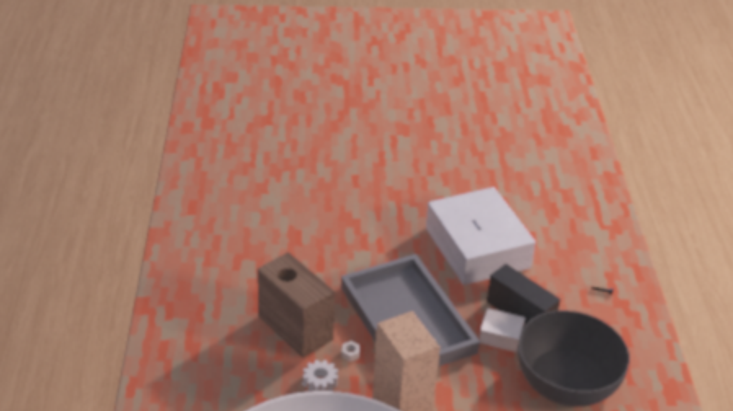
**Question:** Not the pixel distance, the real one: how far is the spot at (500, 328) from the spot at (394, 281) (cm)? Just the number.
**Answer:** 13

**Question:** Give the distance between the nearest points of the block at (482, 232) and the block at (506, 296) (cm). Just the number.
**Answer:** 2

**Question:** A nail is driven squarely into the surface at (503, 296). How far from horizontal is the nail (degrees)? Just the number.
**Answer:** 1

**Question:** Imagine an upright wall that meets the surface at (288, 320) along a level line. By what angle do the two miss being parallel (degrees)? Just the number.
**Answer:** 0

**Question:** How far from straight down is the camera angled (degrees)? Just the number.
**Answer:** 50

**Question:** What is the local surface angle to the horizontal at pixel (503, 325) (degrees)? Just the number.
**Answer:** 1

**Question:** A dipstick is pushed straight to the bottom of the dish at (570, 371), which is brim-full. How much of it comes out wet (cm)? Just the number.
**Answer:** 4

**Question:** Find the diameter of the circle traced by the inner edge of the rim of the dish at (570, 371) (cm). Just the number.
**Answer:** 10

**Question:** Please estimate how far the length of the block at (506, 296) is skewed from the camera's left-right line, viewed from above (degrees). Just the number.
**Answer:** 45

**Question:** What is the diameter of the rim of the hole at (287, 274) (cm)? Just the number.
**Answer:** 2

